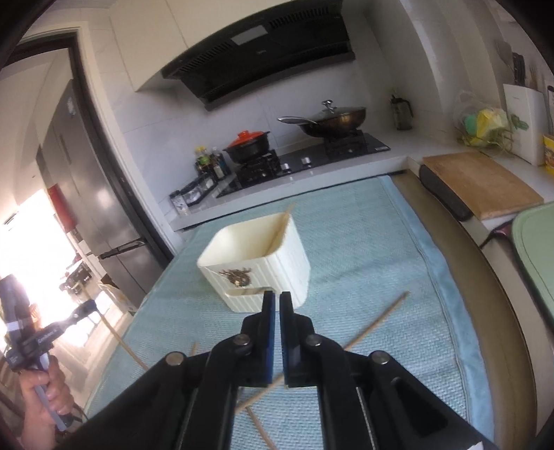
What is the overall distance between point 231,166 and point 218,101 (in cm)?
44.2

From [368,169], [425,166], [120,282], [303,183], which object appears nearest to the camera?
[425,166]

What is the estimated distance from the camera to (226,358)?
6.3cm

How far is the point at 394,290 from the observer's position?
11.90 inches

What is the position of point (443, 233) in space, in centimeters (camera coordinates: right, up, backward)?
(34.7, -1.1, -35.0)

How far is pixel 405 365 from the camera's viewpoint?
194 mm

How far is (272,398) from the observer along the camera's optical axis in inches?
8.78

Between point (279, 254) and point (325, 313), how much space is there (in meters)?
0.127

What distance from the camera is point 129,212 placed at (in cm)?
88.3

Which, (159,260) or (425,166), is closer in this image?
(425,166)

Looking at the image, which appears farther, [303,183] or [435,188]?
[303,183]

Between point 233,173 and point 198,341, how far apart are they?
1.124 meters

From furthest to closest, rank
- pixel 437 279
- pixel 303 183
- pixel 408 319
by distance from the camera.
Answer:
pixel 303 183 > pixel 437 279 > pixel 408 319

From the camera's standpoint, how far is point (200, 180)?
1.094 m

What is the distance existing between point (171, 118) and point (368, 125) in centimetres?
115.1

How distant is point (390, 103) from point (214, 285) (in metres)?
1.249

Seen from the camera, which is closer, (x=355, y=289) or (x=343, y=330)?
(x=343, y=330)

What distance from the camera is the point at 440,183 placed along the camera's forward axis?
1.274 feet

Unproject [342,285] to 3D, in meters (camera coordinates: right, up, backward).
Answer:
(0.116, -0.107, -0.358)

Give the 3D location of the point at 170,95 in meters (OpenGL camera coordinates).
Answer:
(-0.676, 0.844, -1.076)

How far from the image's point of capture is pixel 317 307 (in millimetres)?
339

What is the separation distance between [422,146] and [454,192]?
39.6cm

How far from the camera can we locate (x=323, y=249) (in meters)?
0.465
